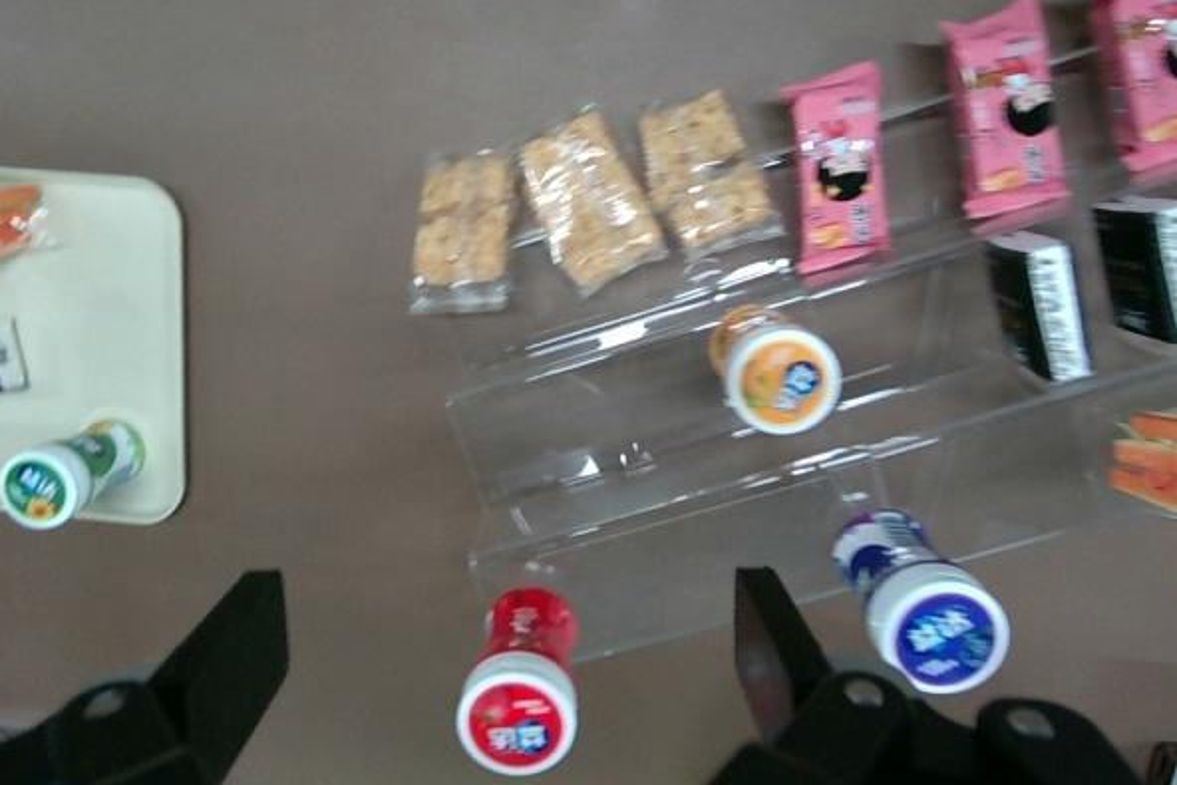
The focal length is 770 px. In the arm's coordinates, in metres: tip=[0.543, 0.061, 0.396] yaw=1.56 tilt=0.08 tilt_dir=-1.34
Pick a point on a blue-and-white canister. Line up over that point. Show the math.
Blue-and-white canister: pixel (935, 625)
Where the gripper would land: (599, 303)
Gap right in the image ≈ 0.155 m
Gap up in the image ≈ -0.114 m
Image right, in the arm's axes = (cos(yaw), sin(yaw)) = (cos(1.56), sin(1.56)) = (0.011, 1.000)
Image up, in the arm's axes = (-sin(yaw), cos(yaw)) = (-1.000, 0.011)
Move = gap right · image right + gap up · image up = 0.155 · (0.011, 1.000) + (-0.114) · (-1.000, 0.011) = (0.116, 0.154) m
Target = tip + move = (0.543, 0.061) + (0.116, 0.154) = (0.659, 0.215) m
Distance to move = √(0.116² + 0.154²) = 0.193 m
Already lined up (within 0.02 m)? 0.193 ≥ 0.02, so no
